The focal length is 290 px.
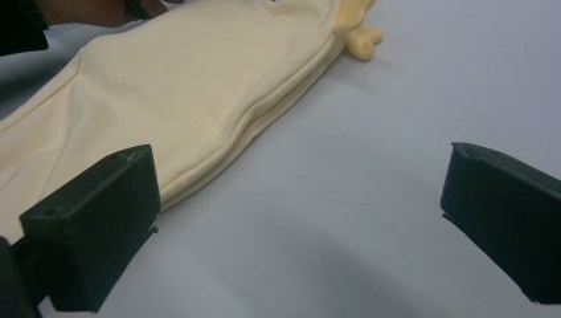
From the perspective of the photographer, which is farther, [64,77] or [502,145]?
[64,77]

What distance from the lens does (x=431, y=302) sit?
0.398 ft

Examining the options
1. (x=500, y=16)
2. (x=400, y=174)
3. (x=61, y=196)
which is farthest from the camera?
(x=500, y=16)

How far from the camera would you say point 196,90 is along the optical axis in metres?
0.206

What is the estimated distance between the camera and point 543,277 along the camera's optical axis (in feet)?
0.205

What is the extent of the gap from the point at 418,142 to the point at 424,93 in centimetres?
4.8

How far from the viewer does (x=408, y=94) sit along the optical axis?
0.668 ft

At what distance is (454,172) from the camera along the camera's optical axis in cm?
8.0

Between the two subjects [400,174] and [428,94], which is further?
[428,94]

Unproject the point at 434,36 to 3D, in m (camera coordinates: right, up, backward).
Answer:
(0.133, 0.105, -0.245)

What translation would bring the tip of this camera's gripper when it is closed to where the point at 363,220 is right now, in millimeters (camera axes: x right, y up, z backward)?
(34, -25, -36)

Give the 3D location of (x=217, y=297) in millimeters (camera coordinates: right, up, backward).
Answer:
(-29, -65, -133)

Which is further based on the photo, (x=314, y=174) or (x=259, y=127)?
(x=259, y=127)

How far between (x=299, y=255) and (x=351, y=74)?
14.8 cm

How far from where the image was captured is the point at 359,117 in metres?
0.196

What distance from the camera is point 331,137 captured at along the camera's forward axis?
0.188 meters

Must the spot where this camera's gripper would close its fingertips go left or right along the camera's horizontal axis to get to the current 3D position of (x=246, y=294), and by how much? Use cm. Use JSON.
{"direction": "left", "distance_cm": 2.4}

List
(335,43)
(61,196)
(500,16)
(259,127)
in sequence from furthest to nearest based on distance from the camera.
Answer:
(500,16) > (335,43) > (259,127) > (61,196)

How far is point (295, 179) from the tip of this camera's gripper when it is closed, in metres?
0.058

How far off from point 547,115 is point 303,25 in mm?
176

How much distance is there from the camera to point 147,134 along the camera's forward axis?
0.187m

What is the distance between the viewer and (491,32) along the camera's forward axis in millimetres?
239

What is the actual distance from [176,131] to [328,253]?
0.120 metres

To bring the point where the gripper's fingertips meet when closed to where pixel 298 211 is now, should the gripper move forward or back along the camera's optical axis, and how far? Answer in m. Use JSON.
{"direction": "forward", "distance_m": 0.044}

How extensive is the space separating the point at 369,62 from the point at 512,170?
0.604ft

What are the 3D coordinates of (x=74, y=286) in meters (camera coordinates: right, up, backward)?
(-0.041, -0.026, -0.058)

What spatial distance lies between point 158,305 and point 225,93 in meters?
0.135
